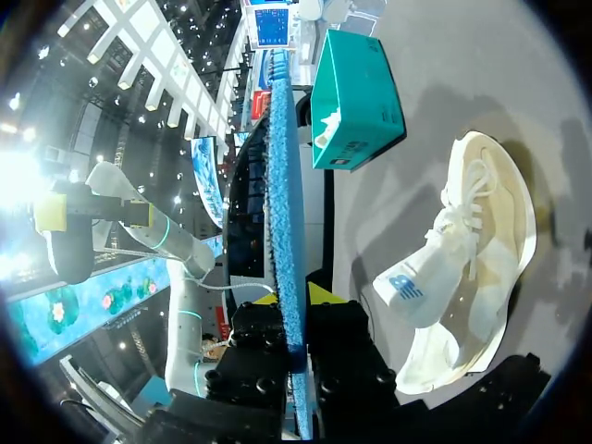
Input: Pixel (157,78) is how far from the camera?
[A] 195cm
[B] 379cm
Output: [B]
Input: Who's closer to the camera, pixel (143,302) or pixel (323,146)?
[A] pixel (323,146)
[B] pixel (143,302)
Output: [A]
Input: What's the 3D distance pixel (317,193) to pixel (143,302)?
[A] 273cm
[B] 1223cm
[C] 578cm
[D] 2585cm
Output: [C]
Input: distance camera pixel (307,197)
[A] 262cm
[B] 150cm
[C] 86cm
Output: [A]
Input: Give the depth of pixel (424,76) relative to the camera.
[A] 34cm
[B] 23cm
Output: [B]
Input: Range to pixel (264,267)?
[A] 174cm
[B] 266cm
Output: [B]
